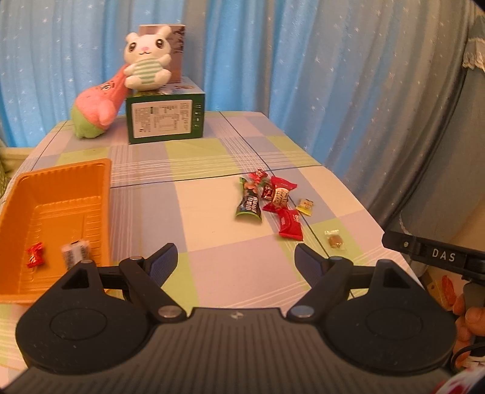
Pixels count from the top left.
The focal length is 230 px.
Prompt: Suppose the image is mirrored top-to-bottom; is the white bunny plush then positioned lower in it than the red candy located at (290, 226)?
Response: yes

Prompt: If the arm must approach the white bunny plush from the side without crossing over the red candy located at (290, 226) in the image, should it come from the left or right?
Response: left

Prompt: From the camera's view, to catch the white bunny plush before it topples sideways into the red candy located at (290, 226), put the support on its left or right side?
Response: right

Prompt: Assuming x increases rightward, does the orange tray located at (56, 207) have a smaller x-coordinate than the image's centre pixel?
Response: yes

